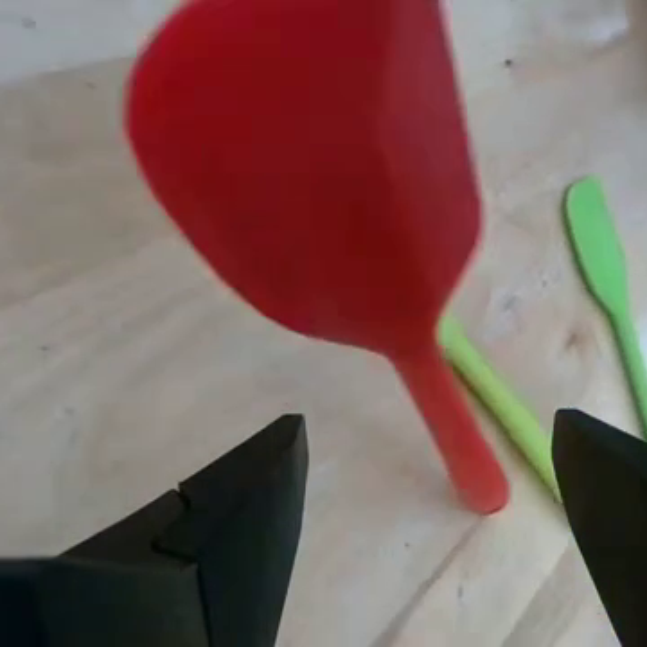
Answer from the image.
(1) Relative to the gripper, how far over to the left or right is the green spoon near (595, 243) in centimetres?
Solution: right: 10.1 centimetres
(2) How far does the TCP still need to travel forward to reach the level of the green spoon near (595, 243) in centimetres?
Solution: 19.0 centimetres
